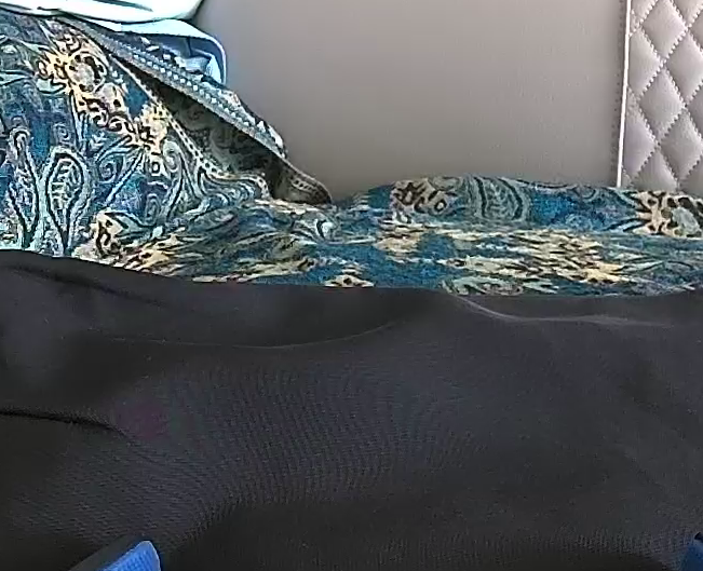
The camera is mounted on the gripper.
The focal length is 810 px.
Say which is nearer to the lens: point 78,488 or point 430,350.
point 78,488
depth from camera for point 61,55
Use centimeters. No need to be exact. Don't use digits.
forty-six centimetres
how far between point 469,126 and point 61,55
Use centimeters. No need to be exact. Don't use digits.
twenty-six centimetres
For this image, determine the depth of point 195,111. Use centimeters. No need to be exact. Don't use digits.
fifty-two centimetres
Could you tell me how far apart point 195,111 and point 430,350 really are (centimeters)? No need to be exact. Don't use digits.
thirty-six centimetres
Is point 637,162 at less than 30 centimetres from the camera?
nope
